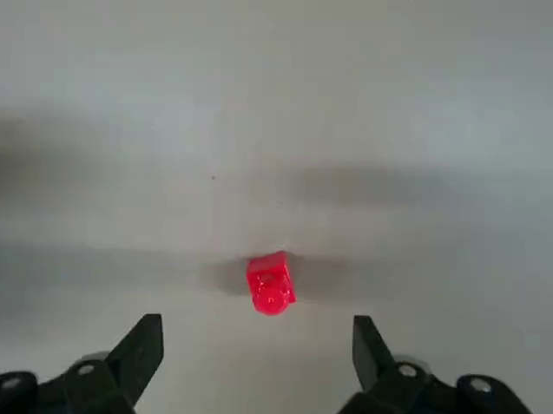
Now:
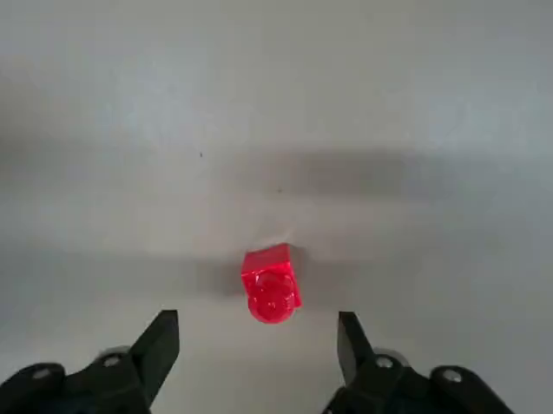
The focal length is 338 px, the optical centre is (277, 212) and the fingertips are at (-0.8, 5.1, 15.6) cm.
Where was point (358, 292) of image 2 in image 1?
[358, 288]
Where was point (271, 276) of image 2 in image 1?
[270, 276]
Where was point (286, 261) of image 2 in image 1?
[283, 265]
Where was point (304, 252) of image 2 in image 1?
[300, 256]
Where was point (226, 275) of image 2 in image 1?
[230, 274]
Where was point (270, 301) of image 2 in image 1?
[270, 296]
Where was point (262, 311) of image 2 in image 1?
[263, 304]
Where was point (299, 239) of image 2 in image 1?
[299, 243]
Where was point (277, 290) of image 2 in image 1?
[276, 287]
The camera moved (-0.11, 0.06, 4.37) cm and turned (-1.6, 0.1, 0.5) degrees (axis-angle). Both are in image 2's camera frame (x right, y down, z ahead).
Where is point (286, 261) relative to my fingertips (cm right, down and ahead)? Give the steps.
Same point in image 1: (283, 265)
Lens distortion: small
Corrected for the turn = (283, 265) rotated by (1.6, -0.1, -0.5) degrees = (283, 255)
Parallax in y = 255 - 261 = -6 px, too small to triangulate
Estimated depth ≈ 20.5 cm
Right of the camera = (x - centre x) × depth / focal length = (286 - 277) × 20.5 / 338 = 0.5 cm
Down from the camera = (y - centre y) × depth / focal length = (261 - 212) × 20.5 / 338 = 3.0 cm
Offset = (right, down, depth) - fingertips = (0.5, 3.0, 20.5) - (-0.8, 5.1, 15.6) = (1.3, -2.1, 4.9) cm
Between the fingers? no
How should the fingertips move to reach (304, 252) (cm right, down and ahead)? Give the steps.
Same point in image 1: (300, 256)
Lens distortion: small
Corrected for the turn = (300, 256) rotated by (1.6, -0.1, -0.5) degrees = (300, 246)
Parallax in y = 246 - 252 = -6 px, too small to triangulate
Estimated depth ≈ 23.7 cm
Right of the camera = (x - centre x) × depth / focal length = (304 - 277) × 23.7 / 338 = 1.9 cm
Down from the camera = (y - centre y) × depth / focal length = (252 - 212) × 23.7 / 338 = 2.8 cm
Offset = (right, down, depth) - fingertips = (1.9, 2.8, 23.7) - (-0.8, 5.1, 15.6) = (2.7, -2.3, 8.1) cm
Between the fingers? no
